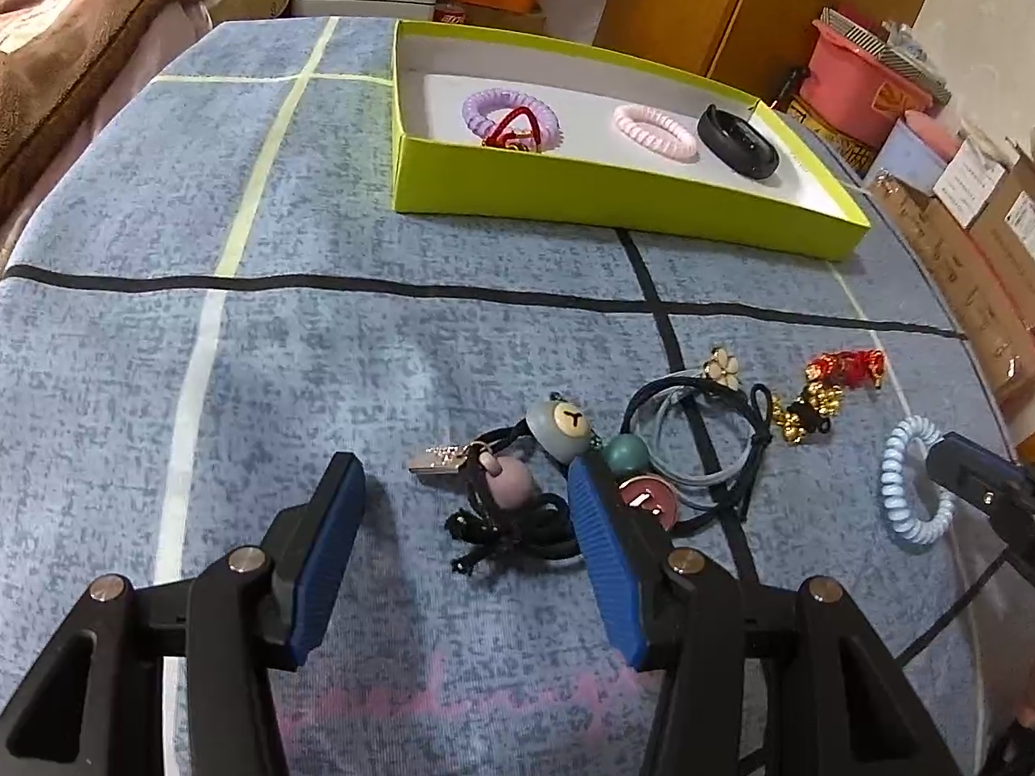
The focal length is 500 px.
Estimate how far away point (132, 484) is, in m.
0.103
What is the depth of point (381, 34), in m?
0.303
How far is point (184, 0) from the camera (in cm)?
55.8
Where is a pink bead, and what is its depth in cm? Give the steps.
Pixel: (513, 489)
Endpoints: (498, 458), (522, 506)
Size in the image = √((522 - 498)² + (506 - 458)²) = 54 px
Physical size ≈ 1.3 cm
Depth = focal length · physical size / size in the image = 500 · 1.3 / 54 = 12.0 cm
